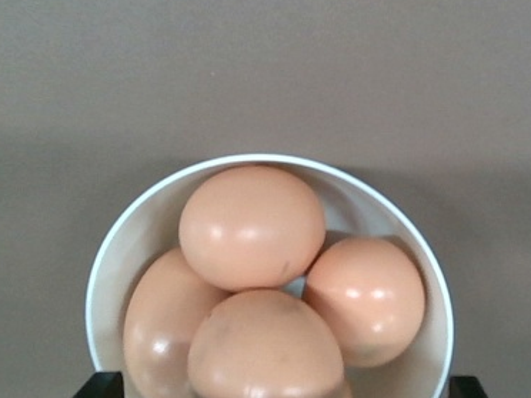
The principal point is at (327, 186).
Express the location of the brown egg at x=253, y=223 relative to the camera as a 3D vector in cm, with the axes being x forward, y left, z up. (16.3, 2.2, -1.1)
